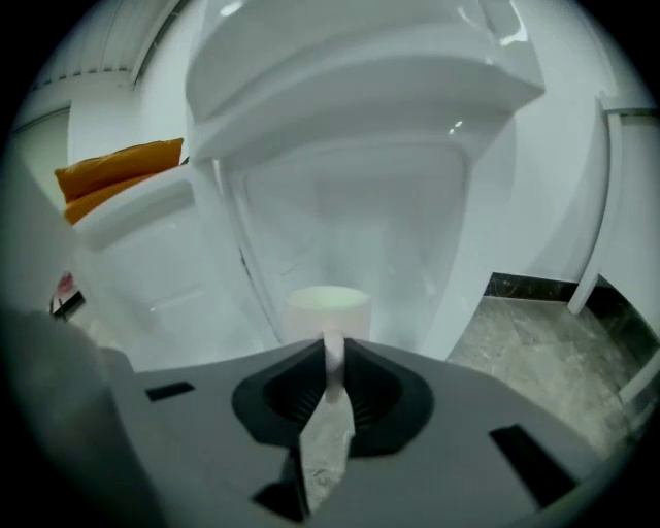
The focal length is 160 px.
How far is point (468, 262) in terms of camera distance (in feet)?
0.35

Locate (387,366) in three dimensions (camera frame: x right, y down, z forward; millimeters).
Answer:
(26, 52, 68)

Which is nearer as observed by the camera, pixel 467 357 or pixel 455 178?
pixel 455 178

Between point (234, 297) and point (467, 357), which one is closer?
point (234, 297)

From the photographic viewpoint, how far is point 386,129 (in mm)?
85

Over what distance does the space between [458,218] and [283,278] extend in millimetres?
238

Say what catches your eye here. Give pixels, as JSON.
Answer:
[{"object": "cup", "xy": [325, 307]}]

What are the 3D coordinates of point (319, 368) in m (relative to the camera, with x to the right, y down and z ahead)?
(-0.011, 0.072, 0.093)

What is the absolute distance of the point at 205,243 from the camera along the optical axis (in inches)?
7.05

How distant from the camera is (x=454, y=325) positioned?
13.4cm

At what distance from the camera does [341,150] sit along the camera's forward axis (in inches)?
4.23

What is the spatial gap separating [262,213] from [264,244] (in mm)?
43

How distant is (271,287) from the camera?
0.24 m

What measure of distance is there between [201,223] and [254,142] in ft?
0.41

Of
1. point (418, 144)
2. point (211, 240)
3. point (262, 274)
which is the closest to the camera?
point (418, 144)

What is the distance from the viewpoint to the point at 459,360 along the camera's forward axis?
26.2 centimetres

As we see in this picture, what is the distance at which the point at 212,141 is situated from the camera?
98 millimetres

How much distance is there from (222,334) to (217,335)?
1.0 cm
